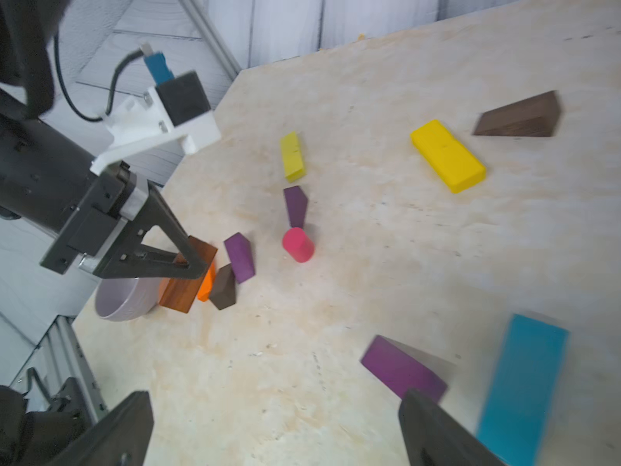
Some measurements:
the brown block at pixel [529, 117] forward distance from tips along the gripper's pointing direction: 7.9 inches
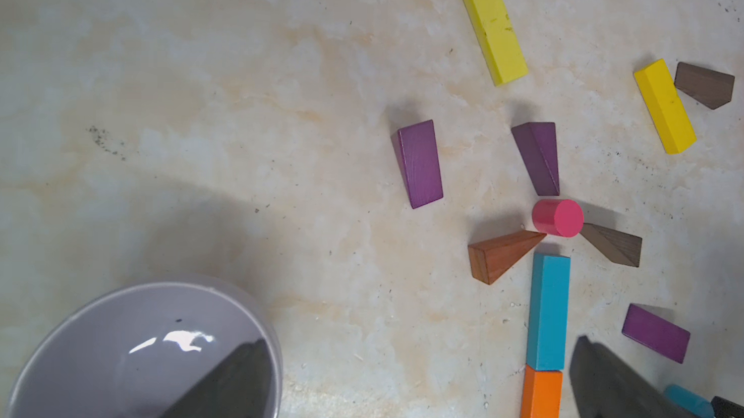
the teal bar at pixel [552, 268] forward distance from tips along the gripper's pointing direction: 6.3 inches
